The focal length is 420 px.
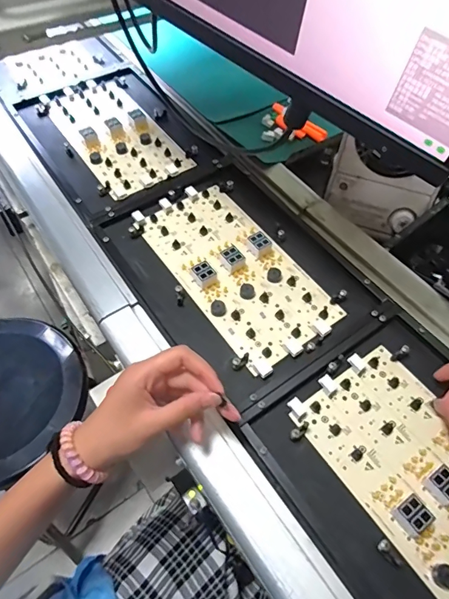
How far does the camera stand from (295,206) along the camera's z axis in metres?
0.559

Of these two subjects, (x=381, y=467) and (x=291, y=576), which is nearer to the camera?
(x=291, y=576)

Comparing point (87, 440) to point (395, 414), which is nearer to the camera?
point (87, 440)

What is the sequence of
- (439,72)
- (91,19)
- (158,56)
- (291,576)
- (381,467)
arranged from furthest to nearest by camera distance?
1. (158,56)
2. (91,19)
3. (381,467)
4. (291,576)
5. (439,72)

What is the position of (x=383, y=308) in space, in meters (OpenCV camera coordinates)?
(0.178, 0.010, 0.465)

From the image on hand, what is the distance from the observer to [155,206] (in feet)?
1.813

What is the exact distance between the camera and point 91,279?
1.591 feet

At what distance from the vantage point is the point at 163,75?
0.782m

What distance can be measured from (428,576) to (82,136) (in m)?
0.672

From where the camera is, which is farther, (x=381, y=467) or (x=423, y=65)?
(x=381, y=467)

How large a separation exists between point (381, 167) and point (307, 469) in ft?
1.331

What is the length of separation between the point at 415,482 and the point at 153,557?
1.066ft

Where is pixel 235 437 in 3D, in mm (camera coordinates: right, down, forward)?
(10, 128, 387)

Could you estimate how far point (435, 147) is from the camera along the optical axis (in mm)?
288

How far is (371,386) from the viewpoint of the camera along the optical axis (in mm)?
421

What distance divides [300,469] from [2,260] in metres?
1.354

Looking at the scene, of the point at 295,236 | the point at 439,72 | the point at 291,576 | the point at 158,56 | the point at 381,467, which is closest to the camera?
the point at 439,72

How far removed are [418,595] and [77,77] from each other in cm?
83.3

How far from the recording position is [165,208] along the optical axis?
552 mm

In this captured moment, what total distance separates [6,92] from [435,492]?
31.92 inches

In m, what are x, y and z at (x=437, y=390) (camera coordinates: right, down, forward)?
(0.212, 0.090, 0.414)

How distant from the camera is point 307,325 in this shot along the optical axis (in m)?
0.459

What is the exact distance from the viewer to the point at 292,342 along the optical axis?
17.56 inches
